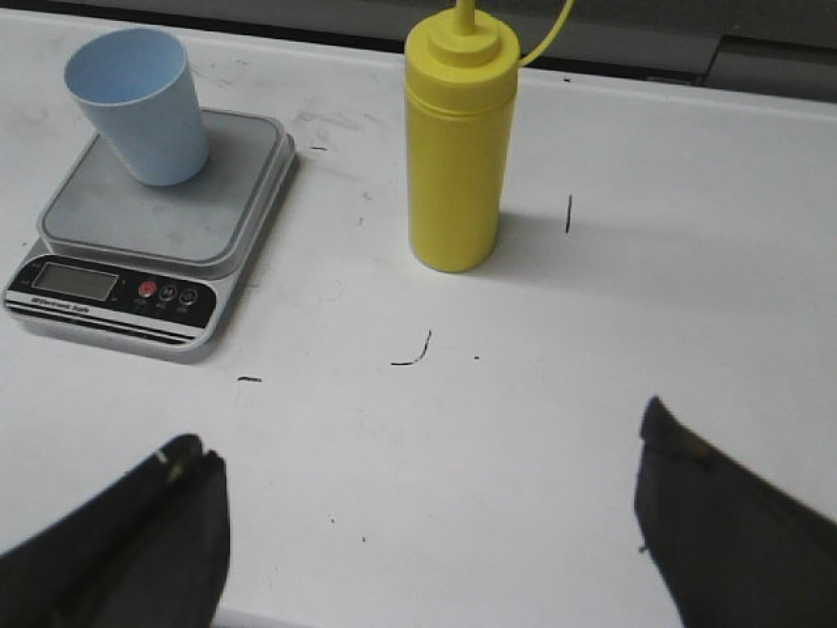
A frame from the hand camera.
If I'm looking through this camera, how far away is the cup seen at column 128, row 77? Roughly 42.8 cm.
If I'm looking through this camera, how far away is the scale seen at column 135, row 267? Roughly 43.7 cm.
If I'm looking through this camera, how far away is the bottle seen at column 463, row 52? Roughly 31.9 cm.
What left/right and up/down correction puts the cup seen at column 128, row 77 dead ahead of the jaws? 19.0 cm left and 5.8 cm up.
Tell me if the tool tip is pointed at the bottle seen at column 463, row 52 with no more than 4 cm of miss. No.
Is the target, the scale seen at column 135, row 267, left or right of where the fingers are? Left.
